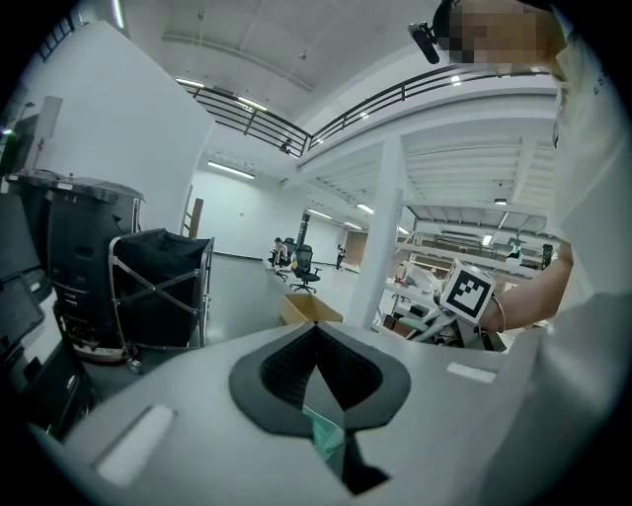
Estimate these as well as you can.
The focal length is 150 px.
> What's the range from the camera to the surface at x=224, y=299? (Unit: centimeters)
167.1
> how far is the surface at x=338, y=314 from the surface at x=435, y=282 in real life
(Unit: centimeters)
108.0
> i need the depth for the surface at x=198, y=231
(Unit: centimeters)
326.5
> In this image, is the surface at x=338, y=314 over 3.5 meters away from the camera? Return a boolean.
false
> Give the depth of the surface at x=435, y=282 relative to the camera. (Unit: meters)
1.277
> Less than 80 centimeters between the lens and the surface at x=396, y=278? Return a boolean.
false
